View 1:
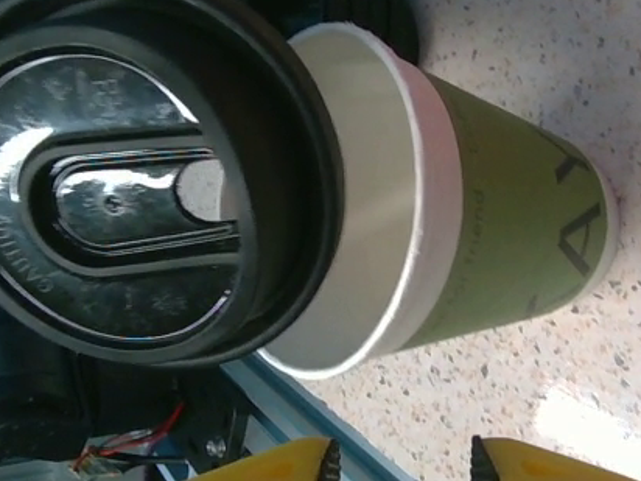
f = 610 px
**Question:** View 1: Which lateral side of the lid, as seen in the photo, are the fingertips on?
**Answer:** right

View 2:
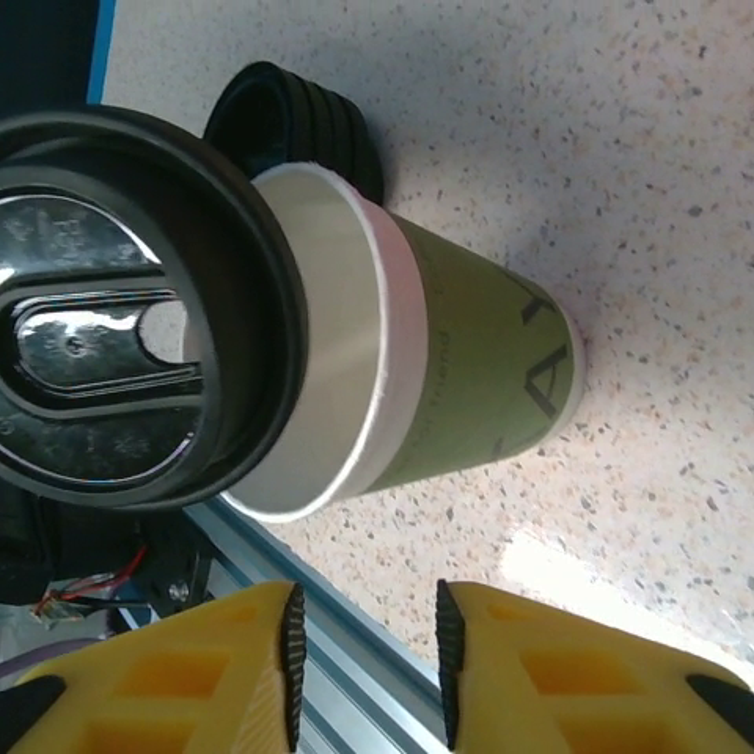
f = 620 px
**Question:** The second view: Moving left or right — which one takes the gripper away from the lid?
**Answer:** right

